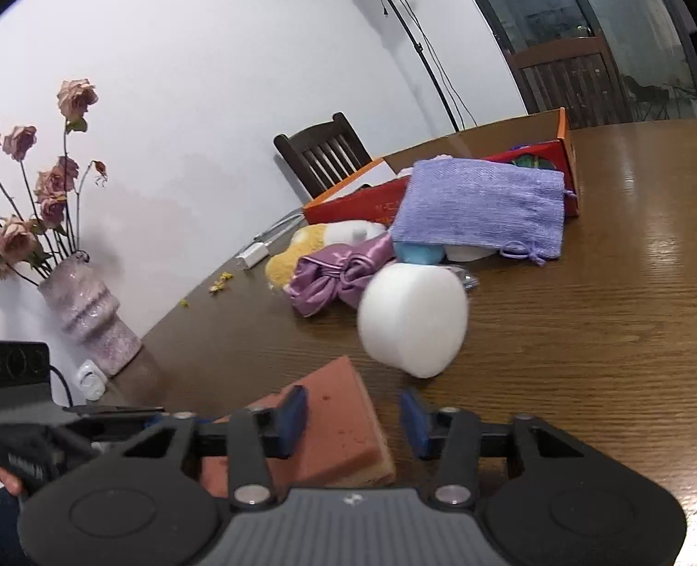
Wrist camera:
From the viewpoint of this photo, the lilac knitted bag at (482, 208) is 23.6 centimetres away.
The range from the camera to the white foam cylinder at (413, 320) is 15.5 centimetres.
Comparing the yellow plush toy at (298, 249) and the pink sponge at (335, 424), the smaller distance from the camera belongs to the pink sponge.
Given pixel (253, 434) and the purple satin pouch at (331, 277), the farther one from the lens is the purple satin pouch at (331, 277).
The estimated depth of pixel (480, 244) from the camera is 23.8 centimetres.
